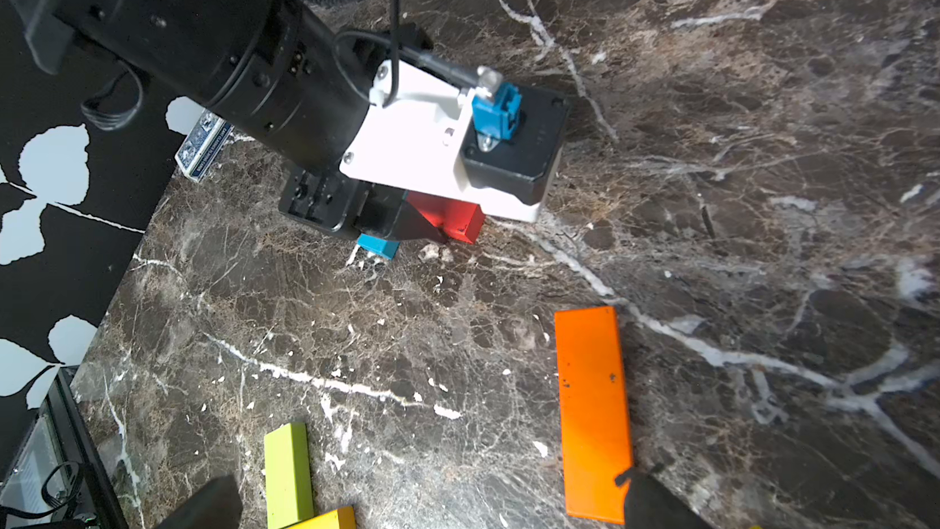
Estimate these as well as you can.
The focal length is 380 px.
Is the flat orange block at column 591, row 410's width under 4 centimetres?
Yes.
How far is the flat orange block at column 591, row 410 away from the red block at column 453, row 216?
Approx. 13.3 centimetres.
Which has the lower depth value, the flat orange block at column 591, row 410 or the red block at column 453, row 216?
The flat orange block.
